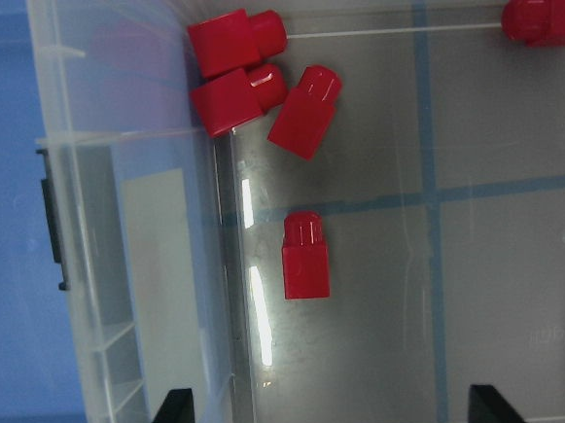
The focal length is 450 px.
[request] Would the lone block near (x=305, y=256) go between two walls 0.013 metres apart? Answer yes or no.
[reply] No
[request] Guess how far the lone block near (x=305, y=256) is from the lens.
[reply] 29.9 centimetres
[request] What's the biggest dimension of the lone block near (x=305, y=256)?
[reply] 5.8 centimetres
